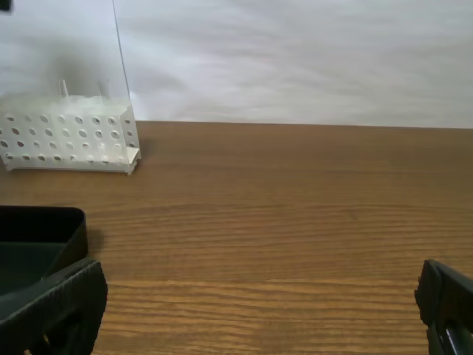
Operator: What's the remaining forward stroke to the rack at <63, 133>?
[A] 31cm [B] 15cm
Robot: A
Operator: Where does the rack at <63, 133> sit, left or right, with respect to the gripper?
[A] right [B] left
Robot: B
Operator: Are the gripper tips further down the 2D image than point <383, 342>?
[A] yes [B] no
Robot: B
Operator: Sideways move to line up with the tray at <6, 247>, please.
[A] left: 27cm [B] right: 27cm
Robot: A
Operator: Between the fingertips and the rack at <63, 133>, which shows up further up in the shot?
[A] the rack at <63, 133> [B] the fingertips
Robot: A
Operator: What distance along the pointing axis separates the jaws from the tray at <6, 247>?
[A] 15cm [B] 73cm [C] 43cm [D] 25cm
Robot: A
